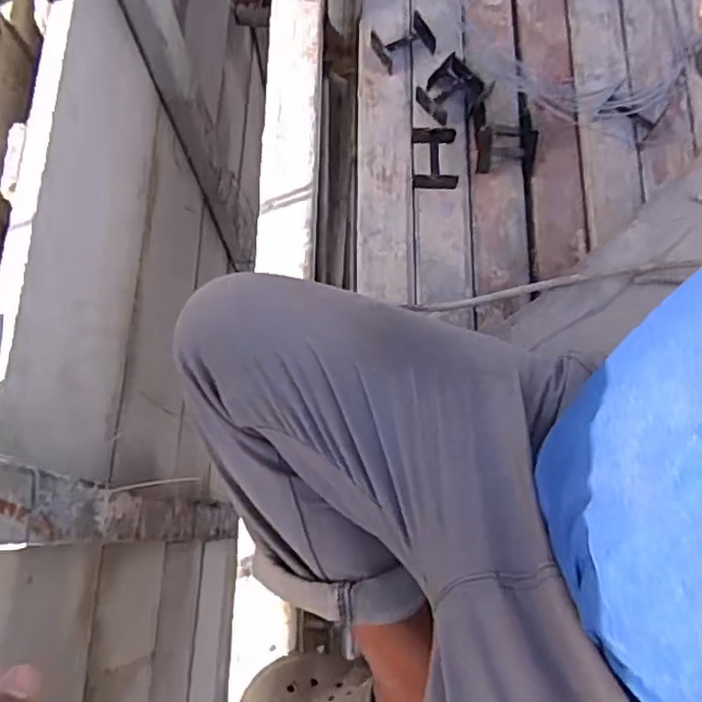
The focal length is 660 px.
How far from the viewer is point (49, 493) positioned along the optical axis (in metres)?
0.694

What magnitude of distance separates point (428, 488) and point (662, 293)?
432 millimetres

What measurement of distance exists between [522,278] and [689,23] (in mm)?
500

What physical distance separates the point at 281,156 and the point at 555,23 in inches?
19.32

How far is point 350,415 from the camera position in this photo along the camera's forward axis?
53.5 cm

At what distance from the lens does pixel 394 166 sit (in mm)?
929

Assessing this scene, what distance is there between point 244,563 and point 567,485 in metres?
0.483

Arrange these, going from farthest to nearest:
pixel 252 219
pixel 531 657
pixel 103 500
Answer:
pixel 252 219 > pixel 103 500 > pixel 531 657

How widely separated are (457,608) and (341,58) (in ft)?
3.078

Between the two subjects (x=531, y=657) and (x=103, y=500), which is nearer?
(x=531, y=657)

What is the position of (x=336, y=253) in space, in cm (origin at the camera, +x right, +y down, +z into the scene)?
(-2.9, -19.1, 128.2)

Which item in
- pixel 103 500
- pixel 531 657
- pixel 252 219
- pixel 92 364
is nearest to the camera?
pixel 531 657

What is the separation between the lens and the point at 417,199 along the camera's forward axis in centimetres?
91.7

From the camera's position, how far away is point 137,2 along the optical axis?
97.9 centimetres

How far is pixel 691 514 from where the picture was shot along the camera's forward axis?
0.335m

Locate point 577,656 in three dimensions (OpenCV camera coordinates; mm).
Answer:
(139, 188, 402)

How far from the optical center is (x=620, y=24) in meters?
1.011

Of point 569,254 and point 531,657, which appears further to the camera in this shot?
point 569,254

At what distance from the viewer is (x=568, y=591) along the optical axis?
1.369 ft

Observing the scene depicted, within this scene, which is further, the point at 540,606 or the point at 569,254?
the point at 569,254

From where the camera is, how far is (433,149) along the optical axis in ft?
3.082

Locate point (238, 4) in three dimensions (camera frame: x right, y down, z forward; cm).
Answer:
(-18.9, -58.0, 109.8)

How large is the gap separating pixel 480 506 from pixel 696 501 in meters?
0.170
